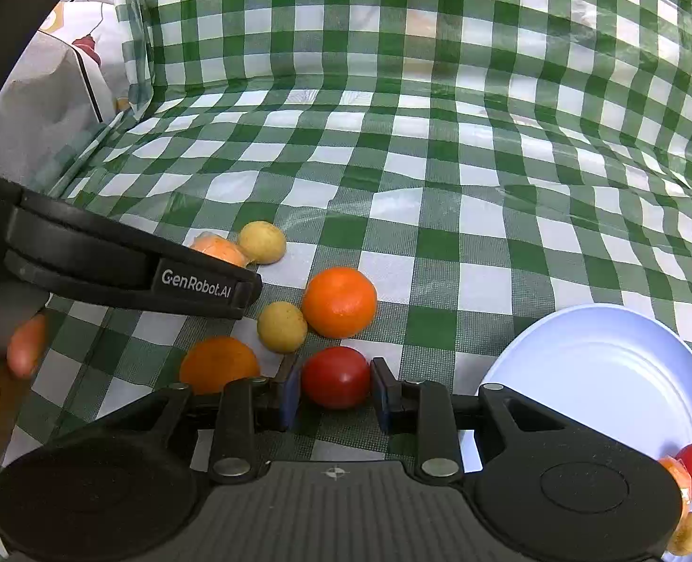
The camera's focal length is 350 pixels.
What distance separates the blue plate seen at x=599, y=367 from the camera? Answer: I'd say 6in.
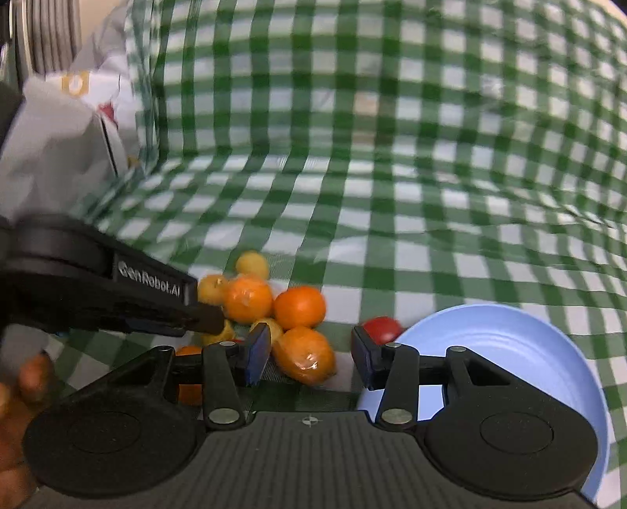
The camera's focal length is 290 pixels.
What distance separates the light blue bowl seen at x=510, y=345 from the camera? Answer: I'd say 7in.
